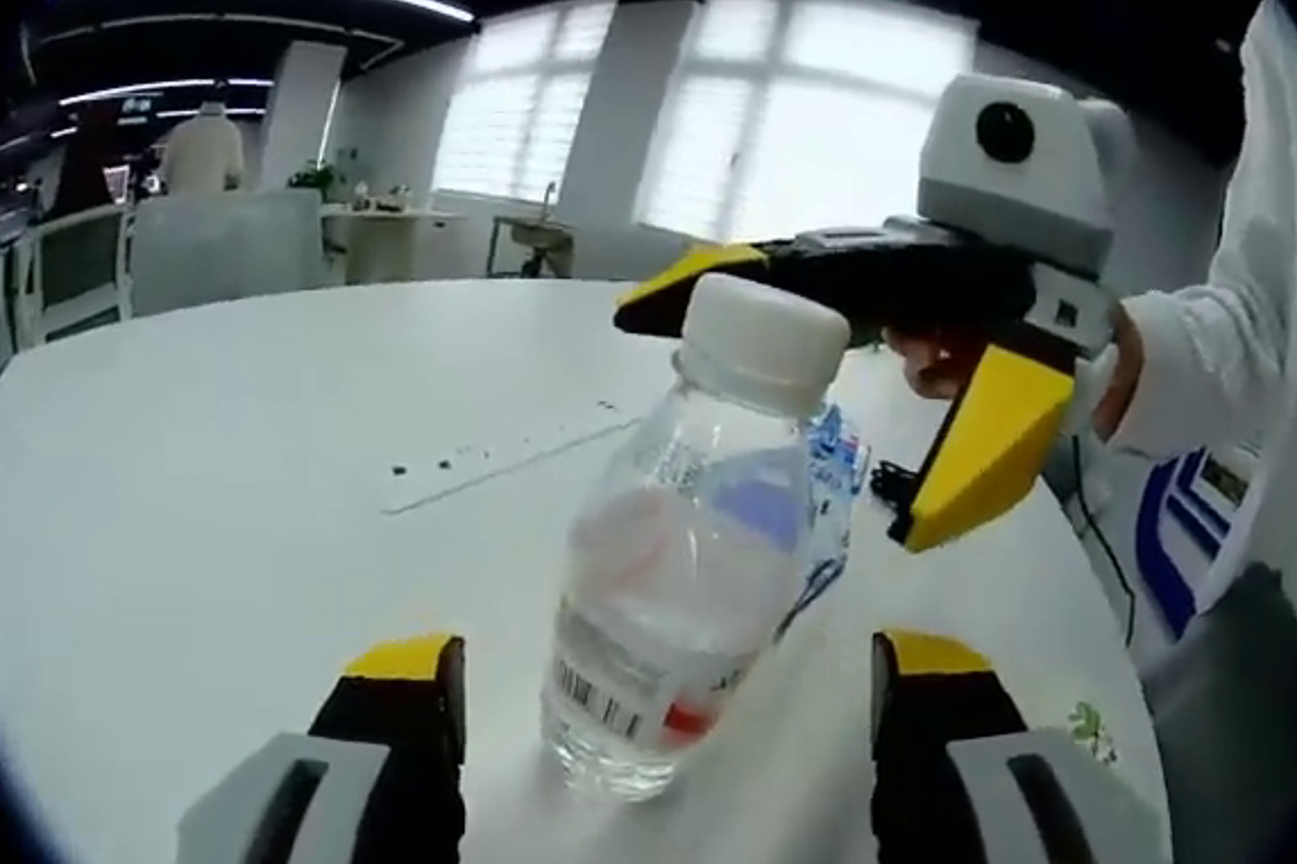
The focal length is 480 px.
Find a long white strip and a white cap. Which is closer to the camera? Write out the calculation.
Long white strip: at (497, 454), depth ≈ 34.2 cm
White cap: at (763, 339), depth ≈ 8.1 cm
Compare the depths: 8.1 < 34.2
Closer to the camera: white cap
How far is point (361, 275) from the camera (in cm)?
312.3
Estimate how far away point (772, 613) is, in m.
0.10
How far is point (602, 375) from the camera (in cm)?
55.6
